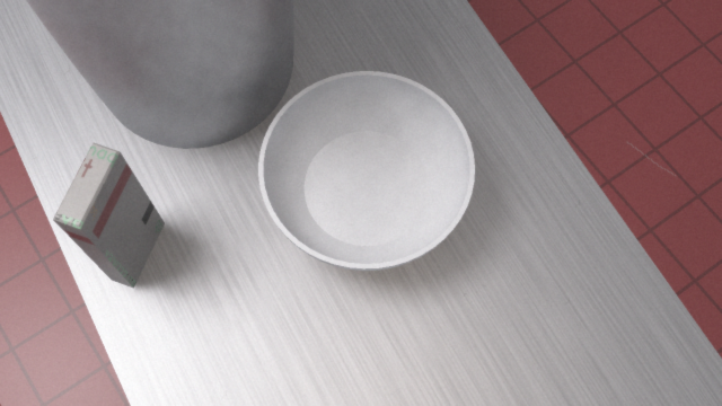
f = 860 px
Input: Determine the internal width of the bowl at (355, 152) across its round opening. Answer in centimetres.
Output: 8
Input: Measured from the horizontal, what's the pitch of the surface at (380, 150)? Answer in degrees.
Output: 0
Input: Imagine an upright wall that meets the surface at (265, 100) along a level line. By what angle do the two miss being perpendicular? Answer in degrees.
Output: 85
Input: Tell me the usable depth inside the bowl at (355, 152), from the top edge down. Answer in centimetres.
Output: 2
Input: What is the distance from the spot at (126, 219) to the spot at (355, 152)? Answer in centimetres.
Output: 10
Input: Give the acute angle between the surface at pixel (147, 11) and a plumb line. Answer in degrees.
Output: 1
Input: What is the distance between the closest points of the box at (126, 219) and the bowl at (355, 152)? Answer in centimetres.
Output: 4
